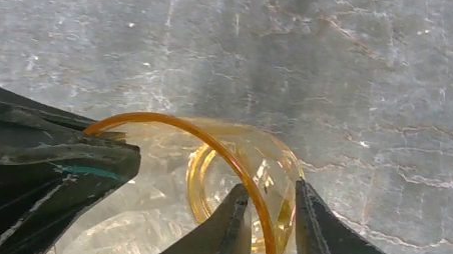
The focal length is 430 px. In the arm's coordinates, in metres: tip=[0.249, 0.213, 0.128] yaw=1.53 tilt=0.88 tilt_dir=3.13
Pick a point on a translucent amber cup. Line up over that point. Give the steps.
Translucent amber cup: pixel (183, 185)
Spot straight below the gripper: (282, 168)
Gap right in the image ≈ -0.061 m
Gap up in the image ≈ -0.010 m
Image right, in the arm's axes = (cos(yaw), sin(yaw)) = (cos(1.53), sin(1.53)) = (0.041, 0.999)
Image up, in the arm's axes = (-sin(yaw), cos(yaw)) = (-0.999, 0.041)
Move = gap right × image right + gap up × image up = -0.061 × (0.041, 0.999) + (-0.010) × (-0.999, 0.041) = (0.007, -0.061) m
Target = tip + move = (0.249, 0.213) + (0.007, -0.061) = (0.256, 0.152) m
Length of the move = √(0.007² + (-0.061)²) = 0.061 m
Lined up to begin with (within 0.02 m)? 0.061 ≥ 0.02, so no
